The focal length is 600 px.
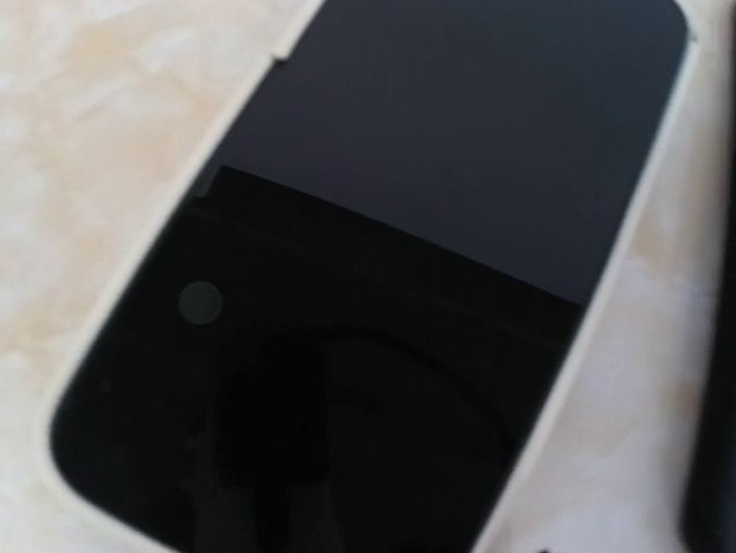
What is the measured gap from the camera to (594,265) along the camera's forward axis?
4.34 inches

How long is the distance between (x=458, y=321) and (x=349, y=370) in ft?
0.069

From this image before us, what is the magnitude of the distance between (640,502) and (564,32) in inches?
3.88

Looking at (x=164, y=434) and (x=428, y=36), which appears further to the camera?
(x=428, y=36)

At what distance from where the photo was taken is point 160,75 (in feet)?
0.361

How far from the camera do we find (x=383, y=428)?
0.324 ft

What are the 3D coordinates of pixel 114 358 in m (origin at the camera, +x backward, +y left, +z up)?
(-0.097, 0.043, -0.014)

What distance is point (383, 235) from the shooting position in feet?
0.346

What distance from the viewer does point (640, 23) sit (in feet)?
0.406

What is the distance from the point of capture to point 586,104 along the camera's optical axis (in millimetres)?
116

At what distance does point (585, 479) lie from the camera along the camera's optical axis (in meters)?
0.111

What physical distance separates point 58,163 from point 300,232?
4.8 centimetres

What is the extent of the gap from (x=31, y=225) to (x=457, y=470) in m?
0.088

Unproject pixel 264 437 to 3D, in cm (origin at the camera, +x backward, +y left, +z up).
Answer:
(-9.8, 1.7, -2.7)

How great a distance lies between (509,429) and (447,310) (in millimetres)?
24

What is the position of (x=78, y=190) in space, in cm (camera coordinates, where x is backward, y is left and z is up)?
(-10.3, 5.3, 1.6)

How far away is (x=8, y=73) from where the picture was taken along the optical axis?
105 millimetres

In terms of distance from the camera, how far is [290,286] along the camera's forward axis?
0.335 ft

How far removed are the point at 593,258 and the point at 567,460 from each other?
3.9cm
